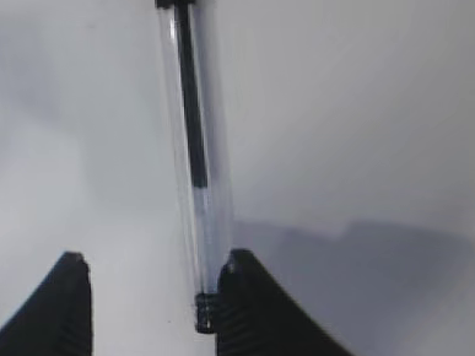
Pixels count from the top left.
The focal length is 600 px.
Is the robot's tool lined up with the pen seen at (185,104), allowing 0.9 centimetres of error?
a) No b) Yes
a
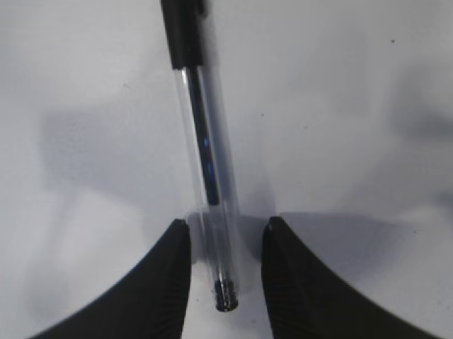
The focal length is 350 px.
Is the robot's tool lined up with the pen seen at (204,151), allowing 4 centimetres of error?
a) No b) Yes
b
